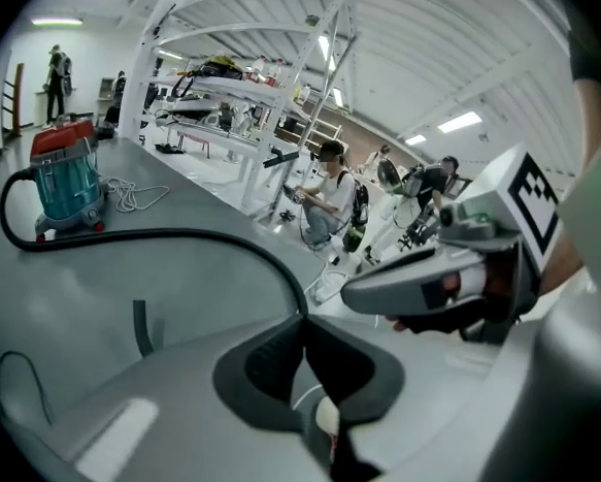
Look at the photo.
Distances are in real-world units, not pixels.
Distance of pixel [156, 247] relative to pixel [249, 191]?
Approximately 23.7 inches
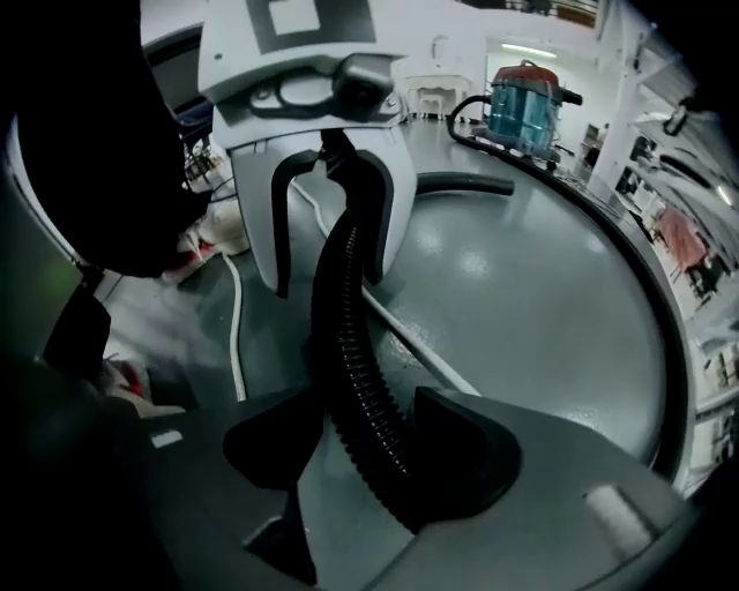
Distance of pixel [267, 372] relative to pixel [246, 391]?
Approximately 1.0 inches
